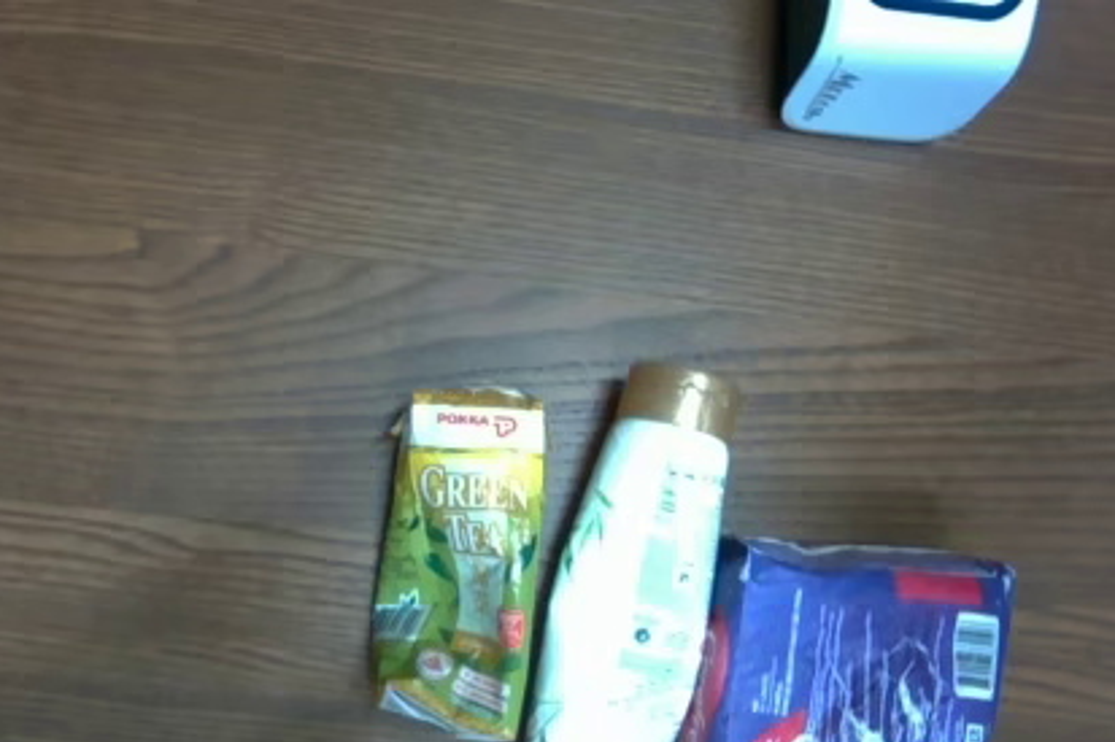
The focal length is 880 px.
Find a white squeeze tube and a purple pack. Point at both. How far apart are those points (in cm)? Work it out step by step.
White squeeze tube: at (627, 611), depth: about 35.0 cm
Purple pack: at (849, 689), depth: about 33.3 cm
Gap across the image: about 8.6 cm
Depth gap = 35.0 - 33.3 = 1.7 cm
Total distance = sqrt(gap across the image^2 + depth gap^2) = sqrt(8.6^2 + 1.7^2) = 8.8 cm
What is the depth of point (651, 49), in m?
0.412
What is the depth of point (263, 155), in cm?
39.1
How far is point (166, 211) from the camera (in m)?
0.384
